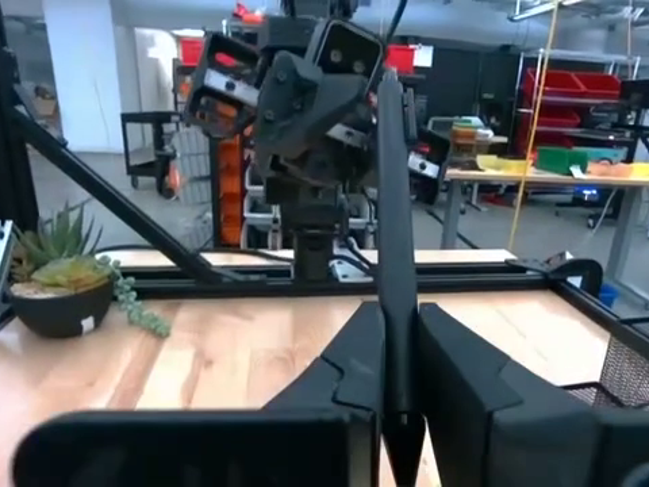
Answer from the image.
### Tell me the distance from the viewpoint to the spot at pixel <402, 130>. Answer in meters.
Roughly 0.12 m.

### How far into the scene is the spot at pixel <618, 131>, counting from the camera? Answer in meters.
3.74 m from the camera.

### Would you say the spot at pixel <442, 337> sits under 0.1 m away from the camera?
yes

### Find the distance between the spot at pixel <442, 337> and the spot at pixel <567, 238>. Answer in meters.
roughly 3.97 m

### How much distance separates the camera from the spot at pixel <146, 125>? Answer in meters.
That's 4.66 m.

### Guess how far the spot at pixel <464, 318> is from the lens. Answer in meters.
Estimated at 0.56 m.

### Is the spot at pixel <567, 238> at less than 2 m from the camera?
no

### Can you estimate how far the spot at pixel <25, 30> is from the spot at pixel <402, 130>? Answer in meters.
~5.97 m

